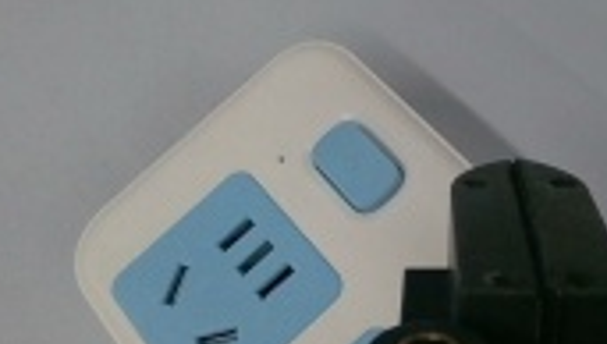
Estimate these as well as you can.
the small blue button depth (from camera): 145 mm
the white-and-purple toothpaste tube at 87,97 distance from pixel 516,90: can't see any white-and-purple toothpaste tube
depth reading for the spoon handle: not in frame
